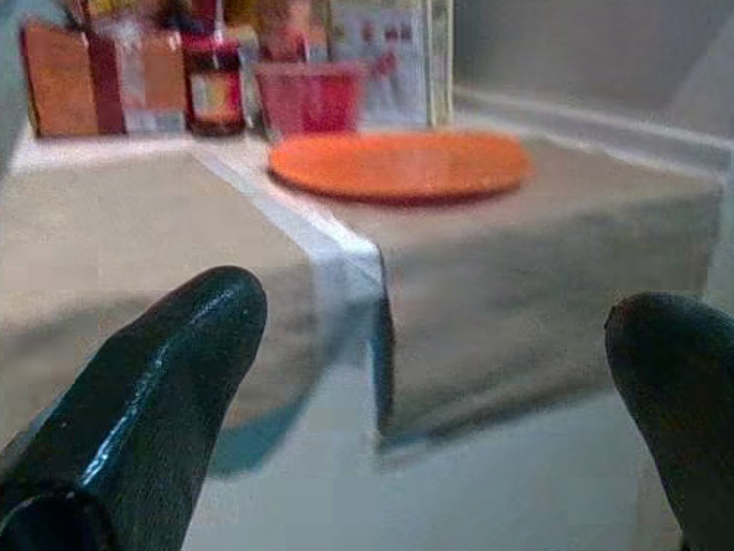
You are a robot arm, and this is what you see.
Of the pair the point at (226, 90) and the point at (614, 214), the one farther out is the point at (226, 90).
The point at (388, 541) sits 0.490 m from the camera.
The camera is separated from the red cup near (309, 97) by 0.608 m.
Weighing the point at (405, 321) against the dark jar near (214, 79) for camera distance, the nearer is the point at (405, 321).
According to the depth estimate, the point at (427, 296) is 0.379 m from the camera.
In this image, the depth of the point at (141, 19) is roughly 0.634 m.
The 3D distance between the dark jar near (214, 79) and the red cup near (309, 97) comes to 0.111 m.
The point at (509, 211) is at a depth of 0.408 m.
